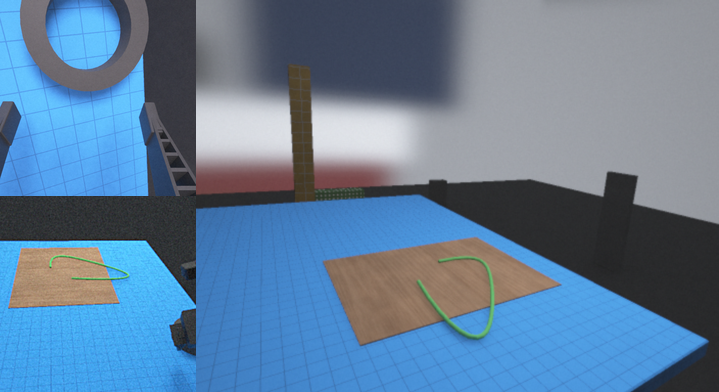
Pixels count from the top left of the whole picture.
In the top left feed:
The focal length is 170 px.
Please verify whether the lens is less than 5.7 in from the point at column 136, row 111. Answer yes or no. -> No.
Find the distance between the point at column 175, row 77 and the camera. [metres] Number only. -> 0.480
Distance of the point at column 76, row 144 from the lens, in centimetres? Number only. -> 19.8
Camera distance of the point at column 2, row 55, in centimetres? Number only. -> 15.4
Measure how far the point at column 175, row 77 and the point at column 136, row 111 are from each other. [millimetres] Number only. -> 327
